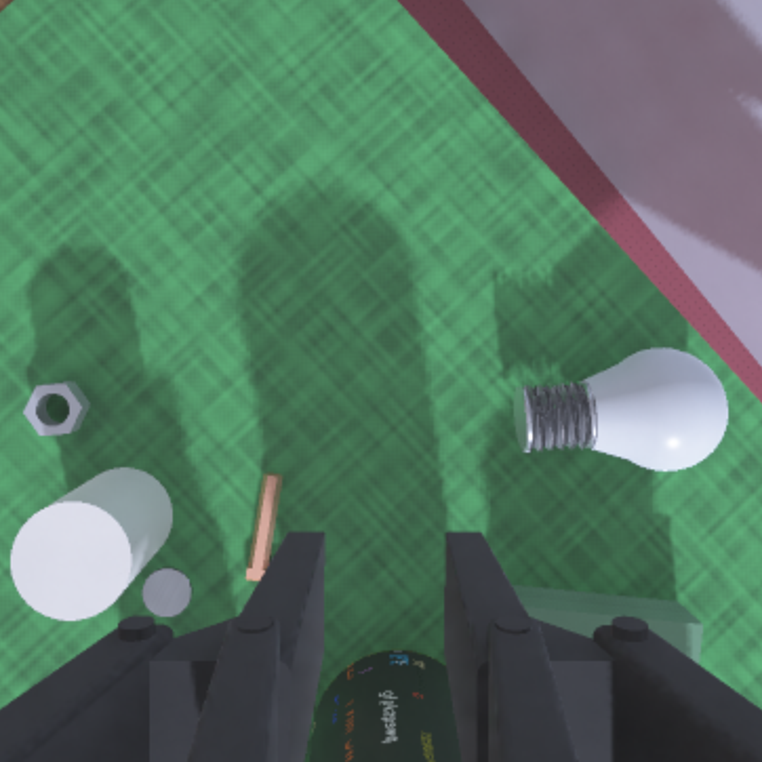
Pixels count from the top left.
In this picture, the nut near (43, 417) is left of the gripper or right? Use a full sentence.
The lateral correction needed for the nut near (43, 417) is to the left.
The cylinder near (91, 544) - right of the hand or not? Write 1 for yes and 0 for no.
0
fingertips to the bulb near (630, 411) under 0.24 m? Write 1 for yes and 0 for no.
1
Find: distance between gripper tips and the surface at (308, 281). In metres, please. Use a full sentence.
Measured from the fingertips, the surface at (308, 281) is 0.182 m away.
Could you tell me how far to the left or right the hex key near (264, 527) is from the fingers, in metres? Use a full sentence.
The left/right gap between the gripper fingers and the hex key near (264, 527) measures 0.048 m to the left.
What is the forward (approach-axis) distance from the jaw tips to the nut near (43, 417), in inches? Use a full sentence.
The along-axis distance from the fingertips to the nut near (43, 417) works out to 6.2 in.
